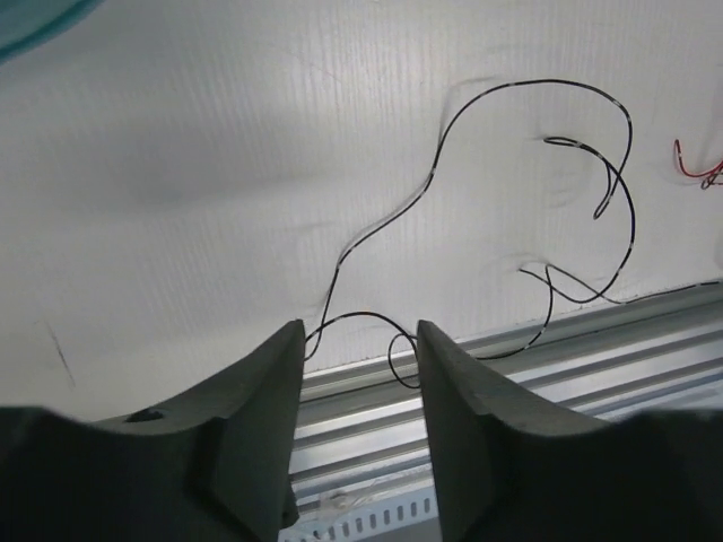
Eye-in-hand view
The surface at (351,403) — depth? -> I'd estimate 29.7 centimeters.
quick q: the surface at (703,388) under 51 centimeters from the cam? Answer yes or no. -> yes
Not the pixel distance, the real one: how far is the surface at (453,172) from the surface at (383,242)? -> Roughly 5.3 centimeters in a straight line.
